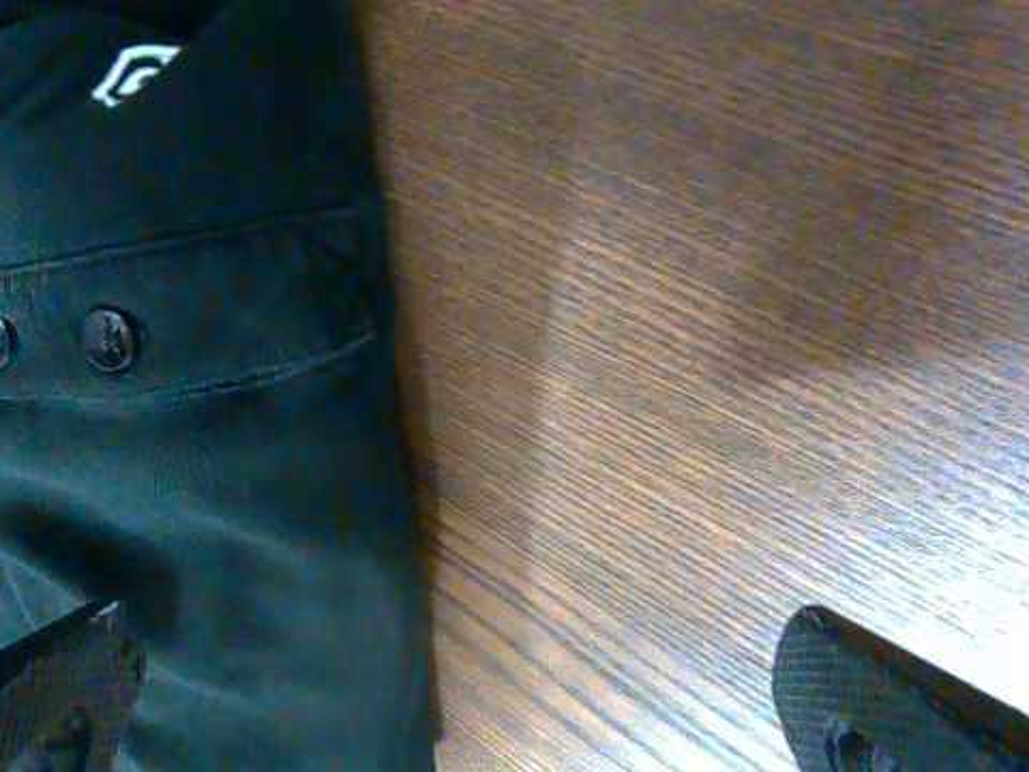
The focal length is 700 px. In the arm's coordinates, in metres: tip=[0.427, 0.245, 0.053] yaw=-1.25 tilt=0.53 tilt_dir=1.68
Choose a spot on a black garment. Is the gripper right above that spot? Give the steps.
Black garment: at (179, 483)
Where the gripper would land: (602, 473)
Gap right in the image ≈ -0.078 m
Gap up in the image ≈ -0.004 m
Image right, in the arm's axes = (cos(yaw), sin(yaw)) = (cos(-1.25), sin(-1.25)) = (0.315, -0.949)
Image up, in the arm's axes = (-sin(yaw), cos(yaw)) = (0.949, 0.315)
Move = gap right × image right + gap up × image up = -0.078 × (0.315, -0.949) + (-0.004) × (0.949, 0.315) = (-0.028, 0.073) m
New position = tip + move = (0.427, 0.245) + (-0.028, 0.073) = (0.399, 0.318) m
Distance to move = √((-0.028)² + 0.073²) = 0.078 m
Lined up (within 0.02 m)? 0.078 ≥ 0.02, so no
